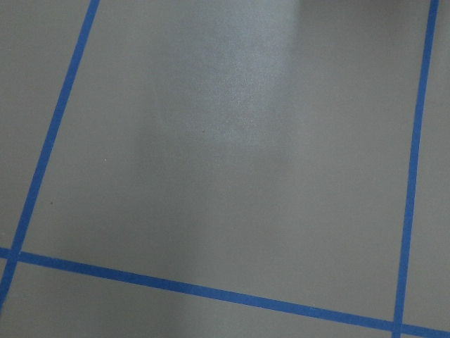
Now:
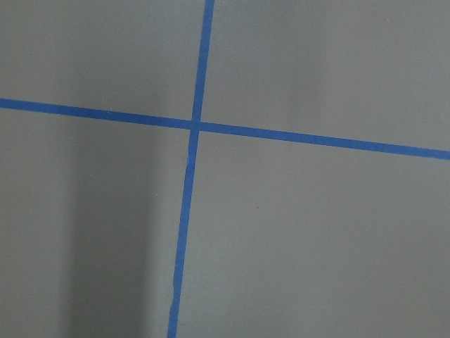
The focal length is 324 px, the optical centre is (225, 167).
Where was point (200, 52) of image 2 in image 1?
[401, 250]
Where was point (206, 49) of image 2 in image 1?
[406, 247]
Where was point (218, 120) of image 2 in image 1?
[418, 321]
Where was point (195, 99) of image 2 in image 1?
[395, 298]
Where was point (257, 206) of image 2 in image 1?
out of view
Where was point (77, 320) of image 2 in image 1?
out of view
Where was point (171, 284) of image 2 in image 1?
out of view
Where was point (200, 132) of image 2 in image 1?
[400, 334]
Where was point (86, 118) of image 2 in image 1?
[287, 313]
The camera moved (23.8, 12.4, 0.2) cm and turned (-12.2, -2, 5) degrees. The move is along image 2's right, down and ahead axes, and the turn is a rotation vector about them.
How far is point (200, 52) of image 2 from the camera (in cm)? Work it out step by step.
Same point in image 1: (401, 250)
Lens distortion: small
With the camera's turn undone = (401, 250) rotated by (12.2, 2, -5) degrees = (415, 164)
Parallax in x = 415 - 200 = 215 px
Pixels from centre = 415 - 225 = 190 px
Depth = (focal length * move right - pixels from centre * move ahead) / parallax = (324 * 23.8 - 190 * 0.2) / 215 = (7711.2 - 38) / 215 = 7673.2 / 215 = 35.7 cm
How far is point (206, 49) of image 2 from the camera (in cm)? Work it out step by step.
Same point in image 1: (406, 247)
Lens distortion: small
With the camera's turn undone = (406, 247) rotated by (12.2, 2, -5) degrees = (420, 161)
Parallax in x = 420 - 206 = 214 px
Pixels from centre = 420 - 225 = 195 px
Depth = (focal length * move right - pixels from centre * move ahead) / parallax = (324 * 23.8 - 195 * 0.2) / 214 = (7711.2 - 39) / 214 = 7672.2 / 214 = 35.9 cm
